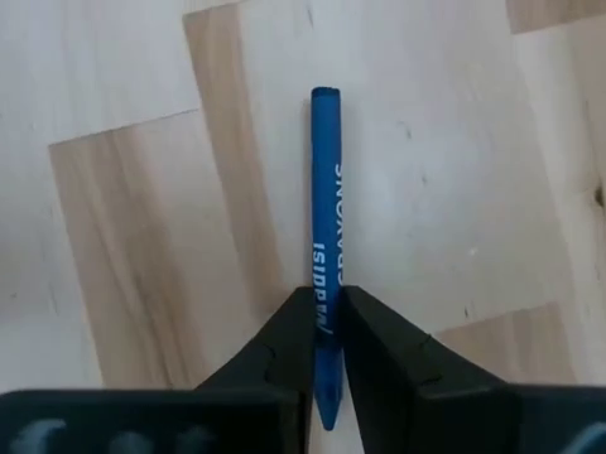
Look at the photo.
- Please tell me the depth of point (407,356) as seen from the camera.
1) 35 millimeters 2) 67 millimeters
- 2) 67 millimeters
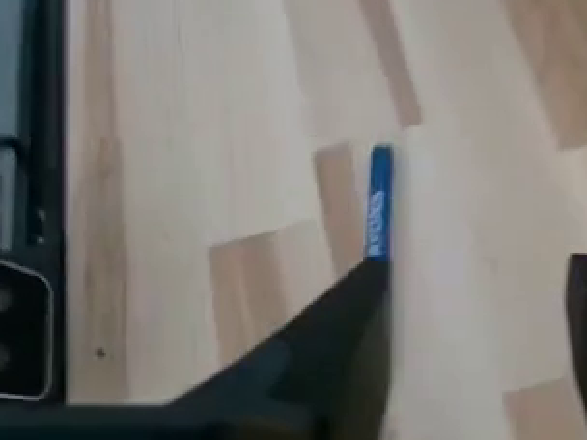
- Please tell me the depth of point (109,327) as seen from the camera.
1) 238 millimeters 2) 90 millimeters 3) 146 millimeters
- 1) 238 millimeters
